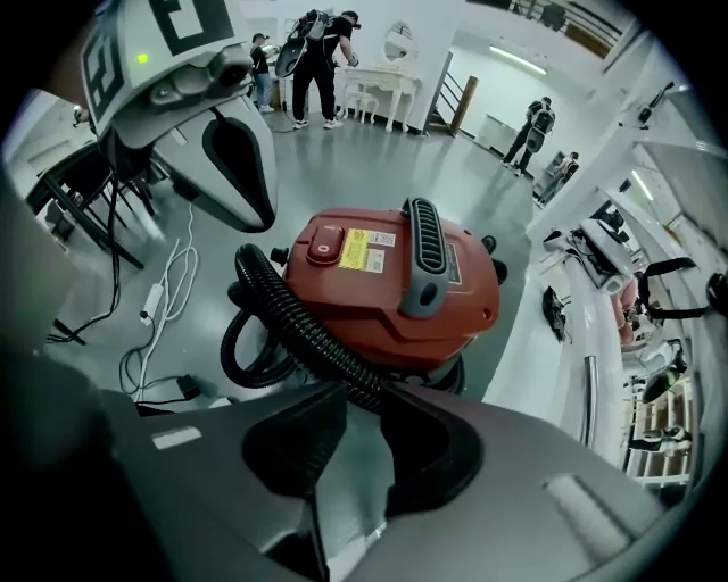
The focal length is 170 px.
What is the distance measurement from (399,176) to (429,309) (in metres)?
1.352

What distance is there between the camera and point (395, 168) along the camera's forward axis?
46.57 inches

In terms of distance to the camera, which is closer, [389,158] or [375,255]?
[375,255]

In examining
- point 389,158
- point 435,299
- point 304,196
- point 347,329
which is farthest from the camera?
point 389,158

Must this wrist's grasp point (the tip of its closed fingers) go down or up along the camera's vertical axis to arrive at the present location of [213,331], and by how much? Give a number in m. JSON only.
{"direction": "down", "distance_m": 0.075}

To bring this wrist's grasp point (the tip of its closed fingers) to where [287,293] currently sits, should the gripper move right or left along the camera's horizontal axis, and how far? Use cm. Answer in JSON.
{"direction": "left", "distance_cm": 6.2}

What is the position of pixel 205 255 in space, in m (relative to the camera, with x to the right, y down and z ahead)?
(-0.728, -0.186, 0.619)

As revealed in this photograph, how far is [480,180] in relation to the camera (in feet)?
4.740

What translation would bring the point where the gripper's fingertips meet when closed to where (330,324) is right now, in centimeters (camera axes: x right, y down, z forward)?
(-2.4, -2.5, 5.4)

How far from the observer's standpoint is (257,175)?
0.107 meters

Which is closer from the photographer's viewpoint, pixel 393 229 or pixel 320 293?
pixel 320 293

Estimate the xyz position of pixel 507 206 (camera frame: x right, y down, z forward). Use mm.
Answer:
(1393, -863, 1269)

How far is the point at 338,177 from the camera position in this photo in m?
1.010

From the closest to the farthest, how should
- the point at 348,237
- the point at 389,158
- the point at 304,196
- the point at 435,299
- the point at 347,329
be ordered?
the point at 435,299
the point at 347,329
the point at 348,237
the point at 304,196
the point at 389,158

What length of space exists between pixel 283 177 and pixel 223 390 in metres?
1.216

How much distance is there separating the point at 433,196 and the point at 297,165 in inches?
39.97

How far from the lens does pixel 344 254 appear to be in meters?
0.181

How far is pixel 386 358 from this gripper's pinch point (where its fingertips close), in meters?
0.069

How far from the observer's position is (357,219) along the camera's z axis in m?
0.210

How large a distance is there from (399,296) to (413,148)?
2194mm

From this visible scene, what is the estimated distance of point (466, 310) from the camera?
156 mm

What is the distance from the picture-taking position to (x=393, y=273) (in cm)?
17.1

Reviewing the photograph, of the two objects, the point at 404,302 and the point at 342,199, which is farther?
the point at 342,199

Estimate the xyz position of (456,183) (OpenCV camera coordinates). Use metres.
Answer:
(0.815, -0.982, 1.250)

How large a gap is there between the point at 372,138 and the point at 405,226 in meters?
2.115

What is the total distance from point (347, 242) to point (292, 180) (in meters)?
1.115

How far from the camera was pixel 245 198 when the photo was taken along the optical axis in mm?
101
